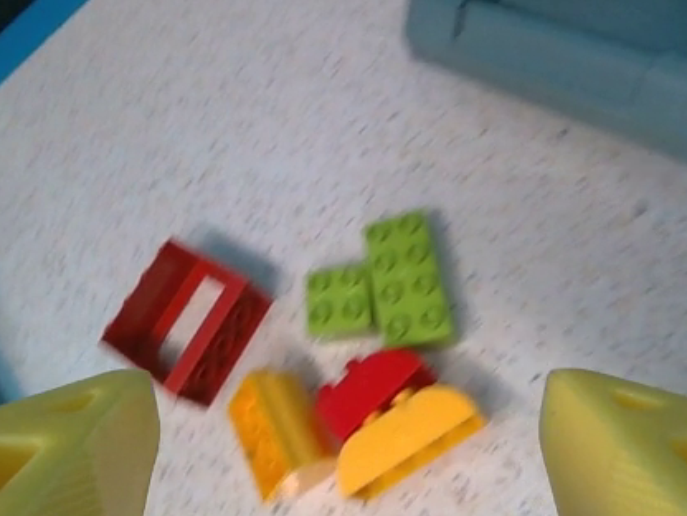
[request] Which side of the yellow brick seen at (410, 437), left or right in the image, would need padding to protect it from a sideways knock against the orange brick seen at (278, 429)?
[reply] left
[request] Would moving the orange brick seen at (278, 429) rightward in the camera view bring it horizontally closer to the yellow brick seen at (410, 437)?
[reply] yes
